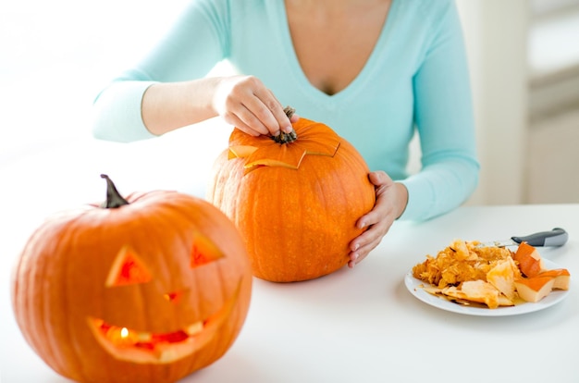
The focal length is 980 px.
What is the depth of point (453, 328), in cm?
133.6
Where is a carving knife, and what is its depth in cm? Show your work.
Location: (534, 240)
Endpoints: (477, 245), (568, 236)
Size in the image = √((568 - 477)² + (245 - 236)²) = 91 px
Physical size ≈ 14.7 cm
Distance from the camera = focal length × physical size / size in the image = 980 × 14.7 / 91 = 158.3 cm
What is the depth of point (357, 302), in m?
1.428
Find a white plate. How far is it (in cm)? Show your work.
Location: (480, 310)
Endpoints: (406, 288), (565, 297)
Size in the image = √((565 - 406)² + (297 - 288)²) = 159 px
Physical size ≈ 22.2 cm
Distance from the camera = focal length × physical size / size in the image = 980 × 22.2 / 159 = 136.8 cm
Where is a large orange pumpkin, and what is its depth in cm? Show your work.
Location: (292, 199)
Endpoints: (237, 129), (344, 264)
Size in the image = √((344 - 237)² + (264 - 129)²) = 172 px
Physical size ≈ 25.7 cm
Distance from the camera = focal length × physical size / size in the image = 980 × 25.7 / 172 = 146.4 cm
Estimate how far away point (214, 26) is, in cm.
202.4
